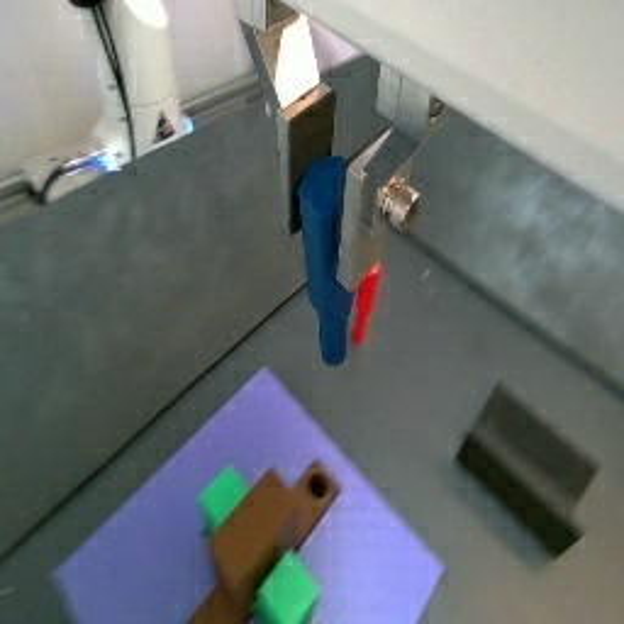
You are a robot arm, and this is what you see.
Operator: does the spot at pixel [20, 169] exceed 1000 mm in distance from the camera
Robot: no
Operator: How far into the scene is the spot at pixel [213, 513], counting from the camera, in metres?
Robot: 0.285 m or so.
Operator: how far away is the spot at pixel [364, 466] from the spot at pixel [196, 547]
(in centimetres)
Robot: ~19.4 cm
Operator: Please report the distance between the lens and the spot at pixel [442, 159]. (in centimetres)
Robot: I'd estimate 64.1 cm.
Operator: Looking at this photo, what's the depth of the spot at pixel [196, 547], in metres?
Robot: It's about 0.322 m away.
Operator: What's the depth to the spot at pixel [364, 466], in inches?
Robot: Roughly 17.0 in.
